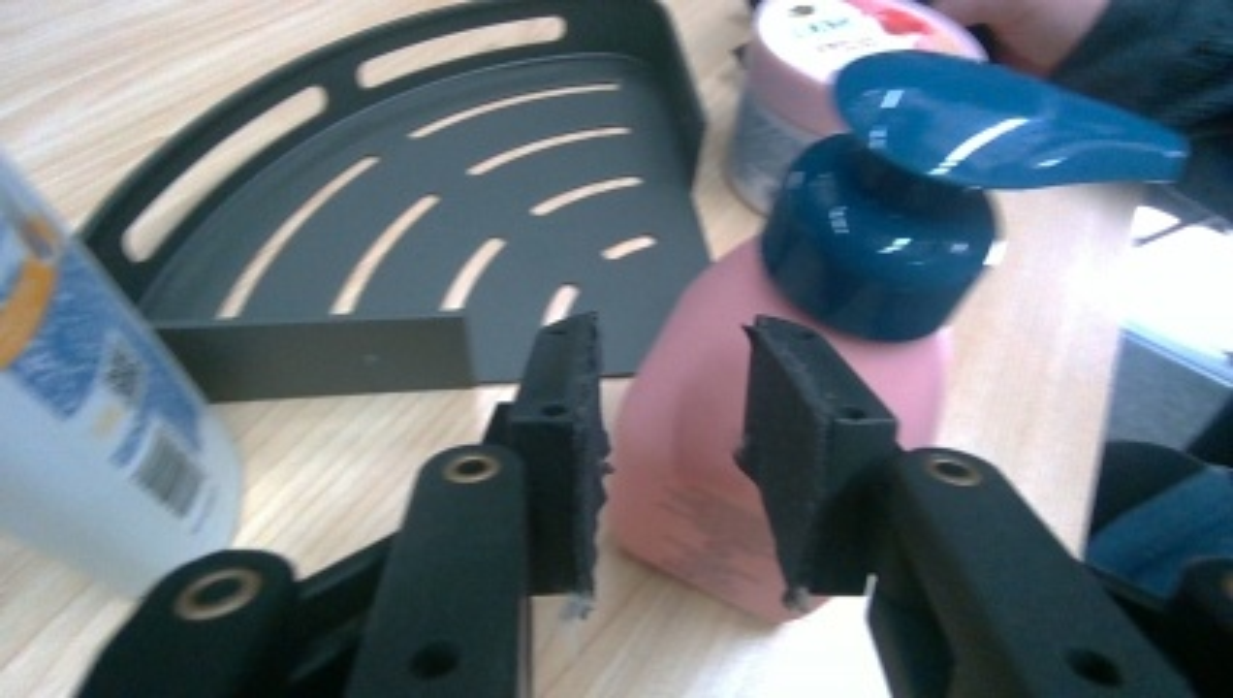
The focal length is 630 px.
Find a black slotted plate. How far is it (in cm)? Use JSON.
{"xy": [362, 190], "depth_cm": 28.1}
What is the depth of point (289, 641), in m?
0.058
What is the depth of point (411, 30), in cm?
29.8
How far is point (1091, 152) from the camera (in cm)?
8.7
